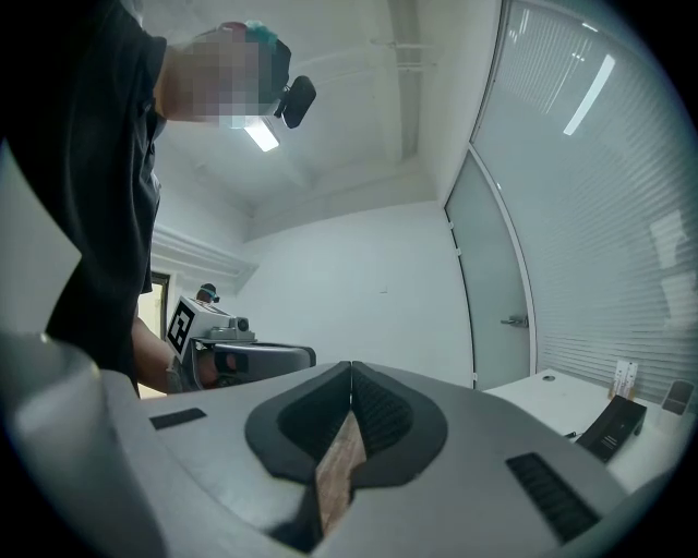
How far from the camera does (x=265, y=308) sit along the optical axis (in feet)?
7.484

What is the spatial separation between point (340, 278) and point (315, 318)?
602 mm

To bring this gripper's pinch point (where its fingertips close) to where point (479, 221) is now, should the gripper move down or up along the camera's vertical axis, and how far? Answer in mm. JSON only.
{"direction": "up", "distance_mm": 521}

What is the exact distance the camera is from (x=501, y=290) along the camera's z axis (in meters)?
0.945

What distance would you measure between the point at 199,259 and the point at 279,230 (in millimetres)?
1306

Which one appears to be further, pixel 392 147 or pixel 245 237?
pixel 245 237

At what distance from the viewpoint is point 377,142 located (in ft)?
6.479

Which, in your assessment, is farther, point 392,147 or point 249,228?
point 249,228

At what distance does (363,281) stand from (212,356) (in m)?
1.828

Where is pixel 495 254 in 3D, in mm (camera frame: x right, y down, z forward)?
(1058, -177, 967)

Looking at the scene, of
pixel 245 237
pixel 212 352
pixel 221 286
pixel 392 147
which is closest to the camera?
pixel 212 352

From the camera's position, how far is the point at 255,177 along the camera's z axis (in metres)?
2.235

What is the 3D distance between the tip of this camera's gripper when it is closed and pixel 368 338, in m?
1.814

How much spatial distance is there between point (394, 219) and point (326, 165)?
1.461 m

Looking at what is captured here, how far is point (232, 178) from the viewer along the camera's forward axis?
2.126m

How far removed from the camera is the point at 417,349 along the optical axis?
162.3cm

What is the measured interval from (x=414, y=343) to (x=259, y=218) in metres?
3.262

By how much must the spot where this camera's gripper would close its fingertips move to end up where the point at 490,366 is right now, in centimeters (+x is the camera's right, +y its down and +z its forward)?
(121.4, 70.9, 96.1)

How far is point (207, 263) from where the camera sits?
78.07 inches

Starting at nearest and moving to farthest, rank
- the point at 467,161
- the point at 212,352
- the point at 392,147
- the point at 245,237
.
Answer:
the point at 212,352 < the point at 467,161 < the point at 392,147 < the point at 245,237

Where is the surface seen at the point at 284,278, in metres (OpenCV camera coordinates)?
(-0.962, -0.004, 2.288)

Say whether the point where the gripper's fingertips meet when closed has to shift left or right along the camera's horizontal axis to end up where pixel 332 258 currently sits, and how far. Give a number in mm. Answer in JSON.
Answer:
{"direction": "left", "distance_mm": 233}

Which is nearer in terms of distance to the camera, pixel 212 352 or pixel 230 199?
pixel 212 352

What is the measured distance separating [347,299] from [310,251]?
871 mm

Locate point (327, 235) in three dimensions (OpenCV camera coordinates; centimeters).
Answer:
(-31.4, -59.1, 221.6)

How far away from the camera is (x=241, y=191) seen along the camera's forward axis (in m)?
2.440

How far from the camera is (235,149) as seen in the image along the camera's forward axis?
167.6 cm
